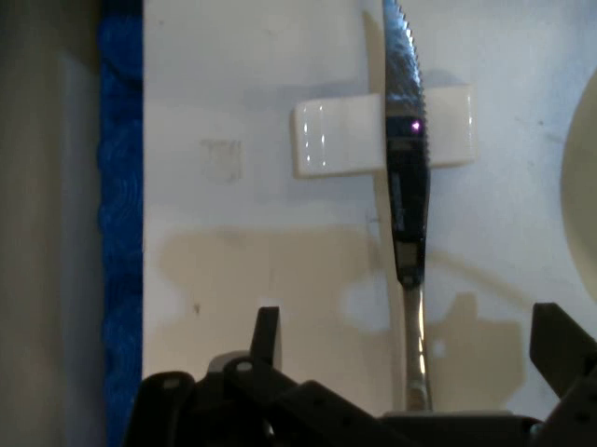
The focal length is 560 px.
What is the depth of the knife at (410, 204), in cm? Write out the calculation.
Actual span ≈ 1.5 cm
Edge pixels: (390, 206), (427, 203)
Span in the image = √((427 - 390)² + (206 - 203)²) = 37 px
Depth = focal length · actual span / span in the image = 560 · 1.5 / 37 = 22.7 cm
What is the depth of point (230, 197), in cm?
26.3
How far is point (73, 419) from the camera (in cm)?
60.3
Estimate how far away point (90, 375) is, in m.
0.599
